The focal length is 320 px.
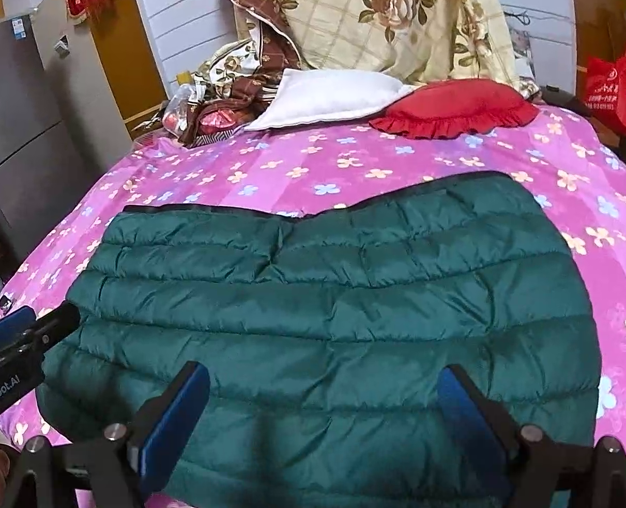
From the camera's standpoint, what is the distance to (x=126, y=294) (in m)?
0.236

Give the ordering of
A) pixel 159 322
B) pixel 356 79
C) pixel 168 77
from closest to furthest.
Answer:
pixel 159 322 → pixel 356 79 → pixel 168 77

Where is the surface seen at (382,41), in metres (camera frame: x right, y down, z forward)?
(0.216, -0.689, 0.833)

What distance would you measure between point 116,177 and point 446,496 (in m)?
1.038

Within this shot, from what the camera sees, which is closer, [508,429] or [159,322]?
[508,429]

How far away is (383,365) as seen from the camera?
0.511 feet

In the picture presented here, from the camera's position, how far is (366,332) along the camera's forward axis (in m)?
0.173

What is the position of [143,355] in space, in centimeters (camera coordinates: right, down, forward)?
(-11.4, 6.6, 18.2)

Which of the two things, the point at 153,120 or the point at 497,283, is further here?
the point at 153,120

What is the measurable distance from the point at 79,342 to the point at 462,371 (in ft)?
0.942

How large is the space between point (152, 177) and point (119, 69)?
3.095 feet

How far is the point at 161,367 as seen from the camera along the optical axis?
0.568 feet

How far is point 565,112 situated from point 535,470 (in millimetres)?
896

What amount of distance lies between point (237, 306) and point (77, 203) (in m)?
1.632

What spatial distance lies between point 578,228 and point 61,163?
1846 millimetres

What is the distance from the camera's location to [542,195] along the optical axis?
0.375m

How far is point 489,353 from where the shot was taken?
0.467 ft

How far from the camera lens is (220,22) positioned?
100.5cm

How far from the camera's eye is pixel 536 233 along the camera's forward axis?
18.0 cm

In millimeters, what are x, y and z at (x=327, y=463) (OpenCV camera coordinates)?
(6, 100, 128)

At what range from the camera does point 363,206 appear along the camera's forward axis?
0.270 meters

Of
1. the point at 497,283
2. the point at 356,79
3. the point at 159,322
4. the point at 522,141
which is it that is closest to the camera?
the point at 497,283

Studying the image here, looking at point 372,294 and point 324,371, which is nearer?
point 324,371
